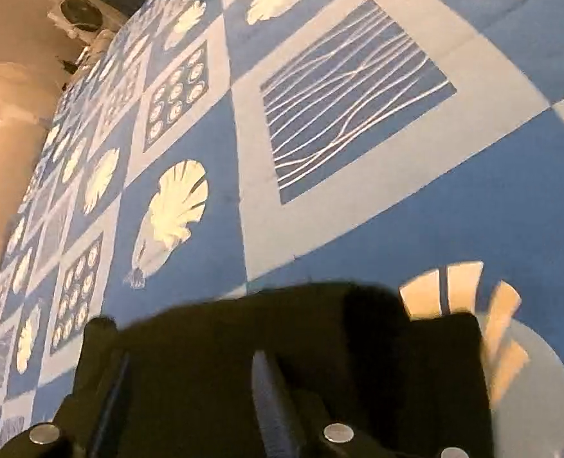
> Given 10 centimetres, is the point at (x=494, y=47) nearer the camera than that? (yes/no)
No.
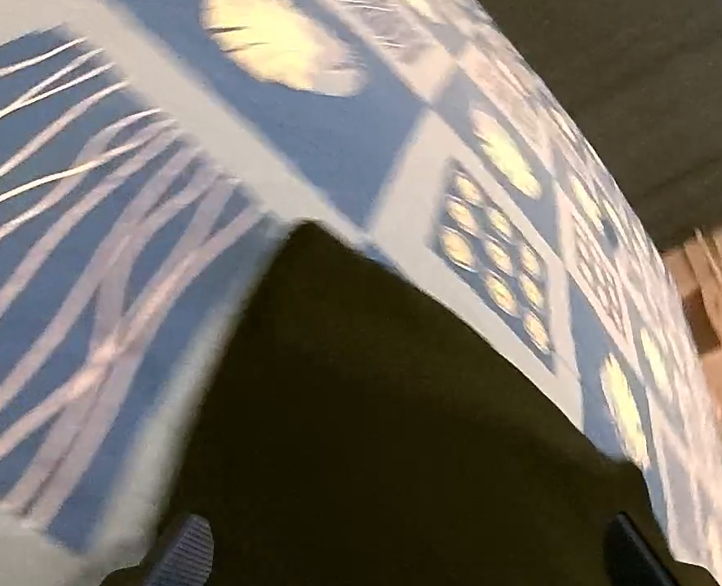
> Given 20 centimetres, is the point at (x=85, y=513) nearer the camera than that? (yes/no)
Yes.
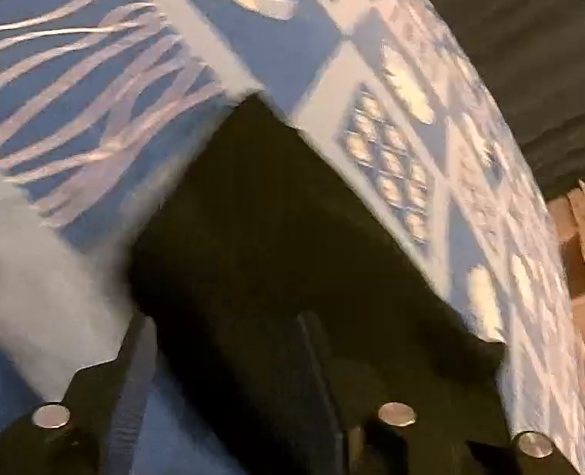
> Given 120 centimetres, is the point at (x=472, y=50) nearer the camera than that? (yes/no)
No.
